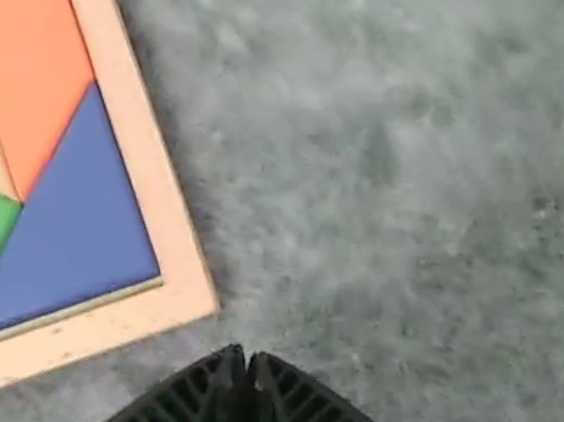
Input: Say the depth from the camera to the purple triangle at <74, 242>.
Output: 15.3 cm
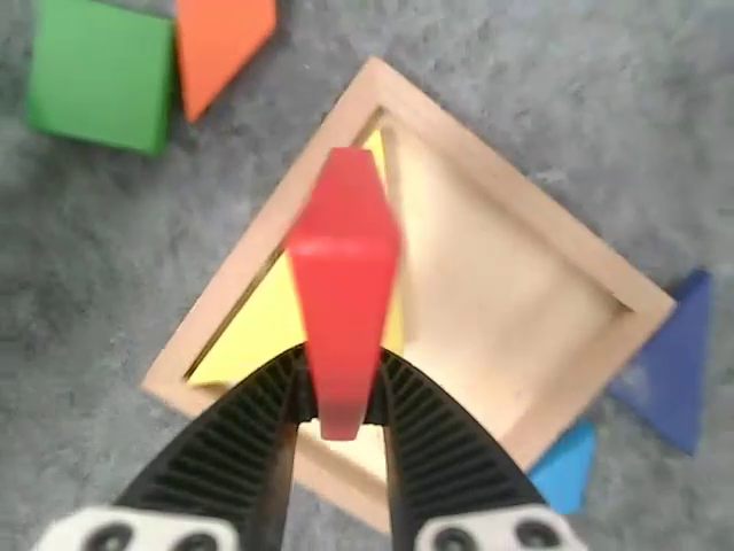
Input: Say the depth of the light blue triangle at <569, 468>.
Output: 18.6 cm
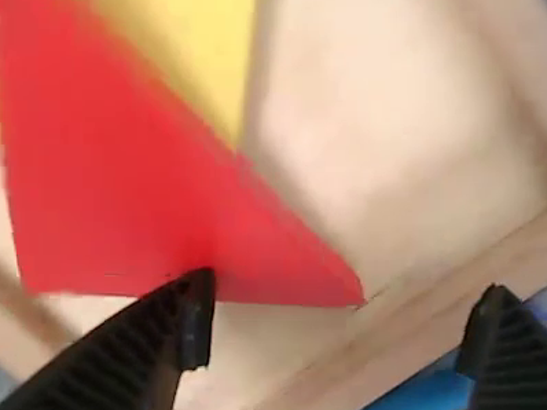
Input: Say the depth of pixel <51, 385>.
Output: 9.2 cm
